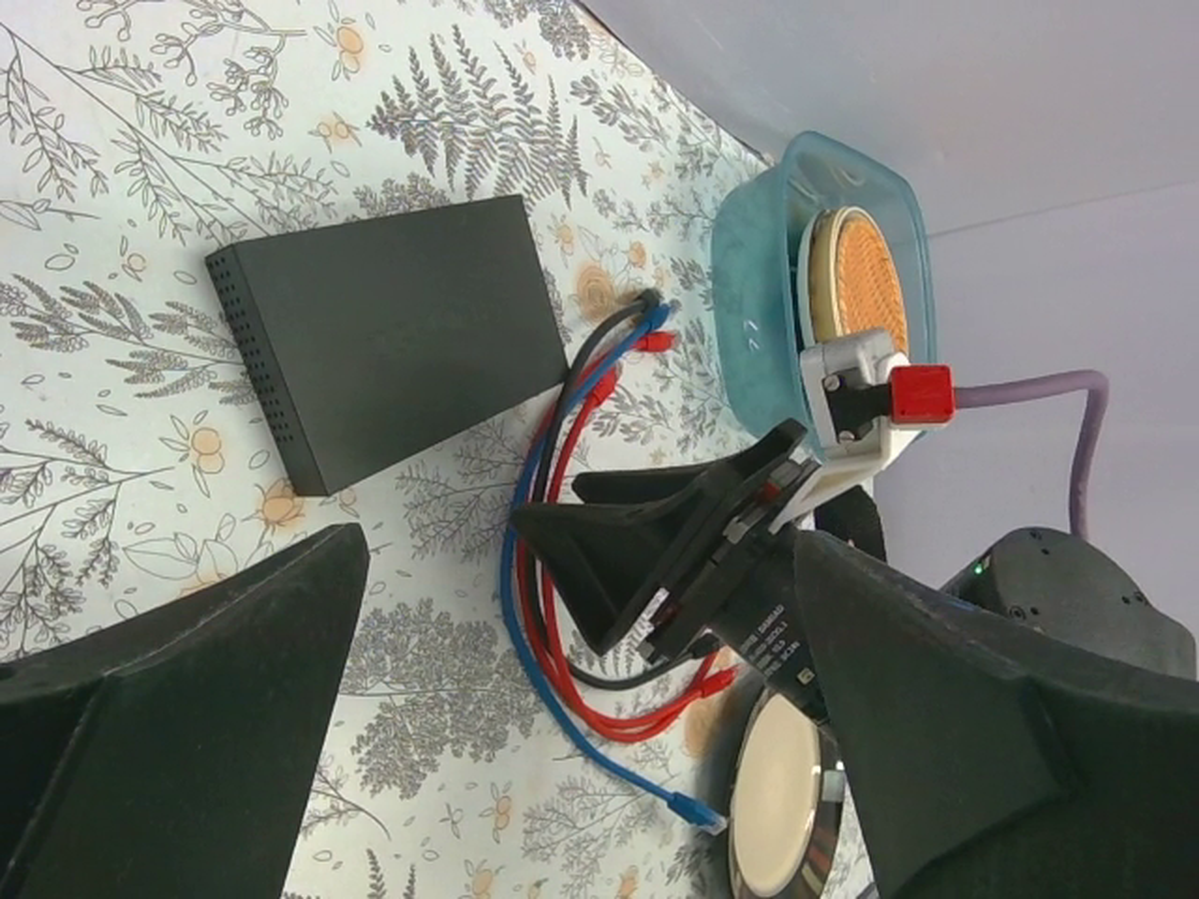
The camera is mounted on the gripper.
In reality, the matte-black rectangular box is 3.8 inches wide.
The photo places the matte-black rectangular box at a depth of 12.2 inches.
